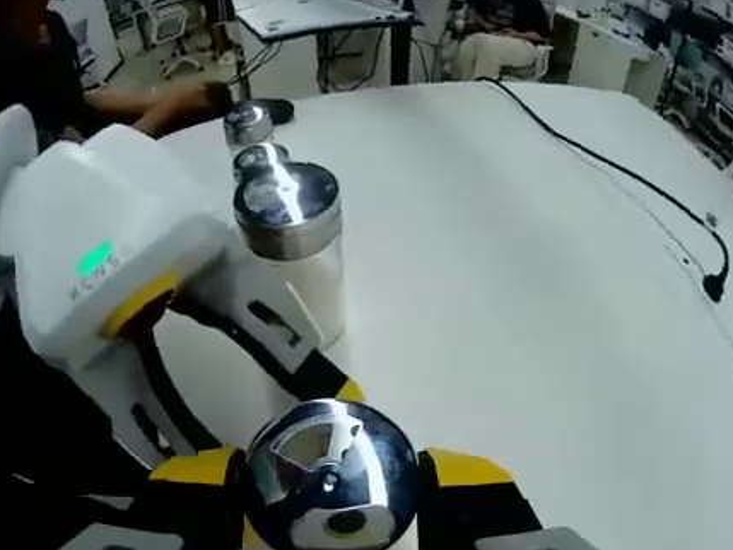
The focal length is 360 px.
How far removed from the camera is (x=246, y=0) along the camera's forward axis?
167.1 cm

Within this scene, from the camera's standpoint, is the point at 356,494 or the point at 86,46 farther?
the point at 86,46

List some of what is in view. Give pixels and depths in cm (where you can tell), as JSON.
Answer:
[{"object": "broad white counter", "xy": [557, 310], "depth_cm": 27.8}, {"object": "black cable", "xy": [658, 192]}]

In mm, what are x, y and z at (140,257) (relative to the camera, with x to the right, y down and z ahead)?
(-48, -4, 66)

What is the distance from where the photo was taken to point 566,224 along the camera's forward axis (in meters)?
0.348

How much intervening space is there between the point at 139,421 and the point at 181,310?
0.051 meters

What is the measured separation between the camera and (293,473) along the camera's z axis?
0.093m

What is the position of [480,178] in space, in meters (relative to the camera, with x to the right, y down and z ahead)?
(0.133, -0.111, 0.389)

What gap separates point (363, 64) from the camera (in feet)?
7.462

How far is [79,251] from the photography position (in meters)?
0.059

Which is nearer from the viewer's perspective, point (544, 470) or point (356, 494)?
point (356, 494)

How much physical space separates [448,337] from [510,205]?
18.3cm

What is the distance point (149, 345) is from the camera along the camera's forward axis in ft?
0.397

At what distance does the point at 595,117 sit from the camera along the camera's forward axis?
57.1cm

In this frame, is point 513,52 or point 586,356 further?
point 513,52

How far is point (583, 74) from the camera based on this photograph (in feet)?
8.116

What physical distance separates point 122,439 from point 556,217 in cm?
41.5

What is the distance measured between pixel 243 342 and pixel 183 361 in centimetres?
12.9
